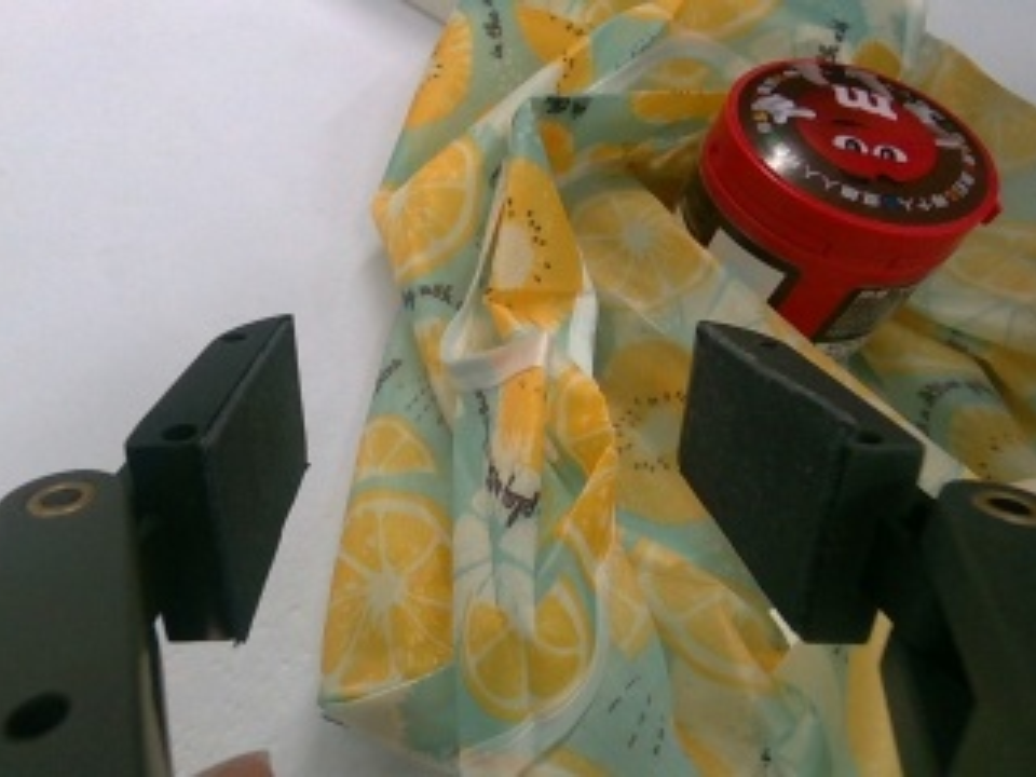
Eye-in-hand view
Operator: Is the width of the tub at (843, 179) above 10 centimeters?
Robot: No.
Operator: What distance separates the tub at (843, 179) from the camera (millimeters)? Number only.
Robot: 153
